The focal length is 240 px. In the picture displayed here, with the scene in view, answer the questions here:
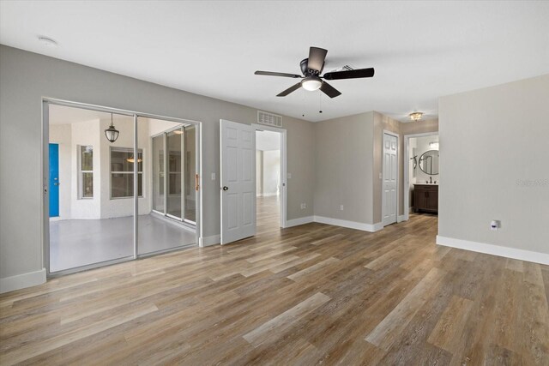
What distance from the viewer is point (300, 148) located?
597cm

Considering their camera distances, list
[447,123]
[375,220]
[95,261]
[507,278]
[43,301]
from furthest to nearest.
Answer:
[375,220] > [447,123] > [95,261] > [507,278] > [43,301]

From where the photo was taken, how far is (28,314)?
2125mm

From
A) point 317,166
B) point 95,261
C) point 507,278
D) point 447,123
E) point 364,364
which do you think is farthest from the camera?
point 317,166

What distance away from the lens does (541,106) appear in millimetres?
3309

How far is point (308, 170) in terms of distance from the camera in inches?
244

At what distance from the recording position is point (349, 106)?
4.80 m

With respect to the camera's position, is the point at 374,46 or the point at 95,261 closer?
the point at 374,46

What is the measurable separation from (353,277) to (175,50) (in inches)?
131

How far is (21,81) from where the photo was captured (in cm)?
260

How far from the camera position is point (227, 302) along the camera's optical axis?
7.61 feet

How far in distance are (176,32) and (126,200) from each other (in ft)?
19.1

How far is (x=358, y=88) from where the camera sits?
3760 mm

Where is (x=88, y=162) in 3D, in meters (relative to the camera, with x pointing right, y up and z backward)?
(-4.98, 0.55, -6.35)

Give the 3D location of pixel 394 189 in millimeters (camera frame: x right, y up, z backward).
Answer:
(3045, -153, -6023)

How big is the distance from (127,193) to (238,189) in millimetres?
4246

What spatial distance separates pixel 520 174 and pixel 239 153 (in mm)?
4413

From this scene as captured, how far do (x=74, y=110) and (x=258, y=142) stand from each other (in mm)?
6186

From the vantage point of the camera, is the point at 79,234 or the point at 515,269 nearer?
the point at 515,269

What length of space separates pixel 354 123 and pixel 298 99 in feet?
6.02

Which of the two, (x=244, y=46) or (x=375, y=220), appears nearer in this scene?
(x=244, y=46)

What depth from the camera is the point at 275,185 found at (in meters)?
13.3

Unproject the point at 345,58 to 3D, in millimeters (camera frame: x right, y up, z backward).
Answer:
(830, 1459, -2777)
